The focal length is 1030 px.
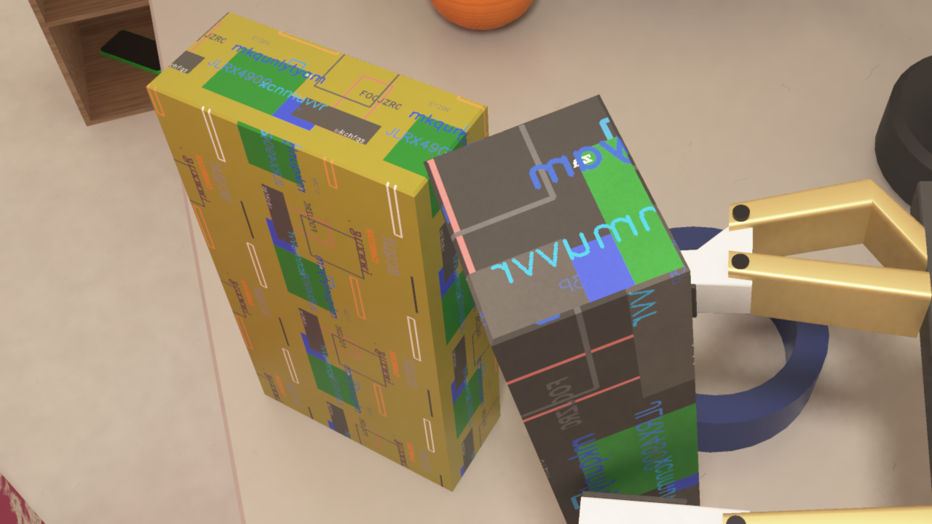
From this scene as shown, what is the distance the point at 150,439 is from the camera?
140.4 centimetres

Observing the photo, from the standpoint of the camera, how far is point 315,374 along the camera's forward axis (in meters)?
0.403

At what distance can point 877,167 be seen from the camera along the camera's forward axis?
0.517m

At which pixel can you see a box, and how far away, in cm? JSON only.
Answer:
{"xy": [336, 237], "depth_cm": 31.5}

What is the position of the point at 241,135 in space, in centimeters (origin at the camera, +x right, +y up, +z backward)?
(-6.6, 3.7, -30.1)

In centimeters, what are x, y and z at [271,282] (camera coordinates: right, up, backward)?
(-6.9, -0.7, -36.3)

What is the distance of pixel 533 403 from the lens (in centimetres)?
20.4

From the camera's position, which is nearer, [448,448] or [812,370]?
[448,448]

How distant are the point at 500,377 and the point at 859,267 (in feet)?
0.714

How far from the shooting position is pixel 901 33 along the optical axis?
1.900 feet

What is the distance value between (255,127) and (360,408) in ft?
0.481

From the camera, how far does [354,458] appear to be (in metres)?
0.430

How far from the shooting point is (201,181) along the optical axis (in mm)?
336

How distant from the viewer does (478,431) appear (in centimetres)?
41.8

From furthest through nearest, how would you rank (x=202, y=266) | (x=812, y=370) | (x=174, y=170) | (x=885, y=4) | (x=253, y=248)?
1. (x=174, y=170)
2. (x=885, y=4)
3. (x=202, y=266)
4. (x=812, y=370)
5. (x=253, y=248)

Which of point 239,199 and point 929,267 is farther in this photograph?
point 239,199

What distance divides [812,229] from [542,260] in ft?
0.388

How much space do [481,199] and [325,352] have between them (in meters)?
0.201
